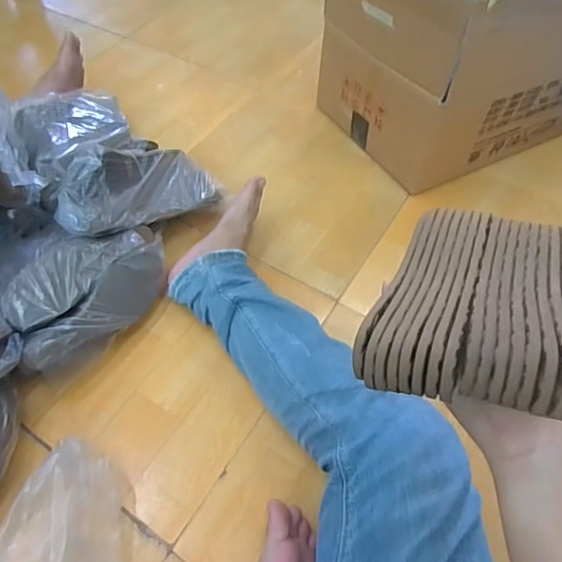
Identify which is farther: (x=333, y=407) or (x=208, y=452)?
(x=208, y=452)

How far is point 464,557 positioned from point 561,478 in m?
0.211

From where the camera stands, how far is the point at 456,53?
28.50 inches

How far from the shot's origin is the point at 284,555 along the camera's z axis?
0.551 meters

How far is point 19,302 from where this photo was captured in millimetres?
640

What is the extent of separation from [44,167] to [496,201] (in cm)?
75.8

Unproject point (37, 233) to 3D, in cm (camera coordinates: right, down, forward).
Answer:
(-39.3, -7.7, 78.6)

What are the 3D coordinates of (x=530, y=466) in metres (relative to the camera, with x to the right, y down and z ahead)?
(0.131, 0.098, 0.297)

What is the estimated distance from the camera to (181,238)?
2.794ft

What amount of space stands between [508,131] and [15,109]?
2.817 feet

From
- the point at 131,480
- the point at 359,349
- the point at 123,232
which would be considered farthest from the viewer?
the point at 123,232

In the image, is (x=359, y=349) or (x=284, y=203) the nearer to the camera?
(x=359, y=349)

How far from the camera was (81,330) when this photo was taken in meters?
0.667

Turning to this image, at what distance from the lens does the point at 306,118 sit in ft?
3.477

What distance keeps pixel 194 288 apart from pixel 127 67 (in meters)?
0.660

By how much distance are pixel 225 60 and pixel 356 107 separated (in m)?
0.396

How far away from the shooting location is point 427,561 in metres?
0.463

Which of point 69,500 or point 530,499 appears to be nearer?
point 530,499

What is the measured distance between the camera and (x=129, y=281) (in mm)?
723

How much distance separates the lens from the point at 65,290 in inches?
26.36

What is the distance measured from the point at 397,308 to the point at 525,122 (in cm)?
78.0

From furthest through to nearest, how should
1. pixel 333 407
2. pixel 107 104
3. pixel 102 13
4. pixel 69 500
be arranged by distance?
1. pixel 102 13
2. pixel 107 104
3. pixel 333 407
4. pixel 69 500

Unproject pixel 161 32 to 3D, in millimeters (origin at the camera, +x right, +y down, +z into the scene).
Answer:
(-305, -623, 1236)
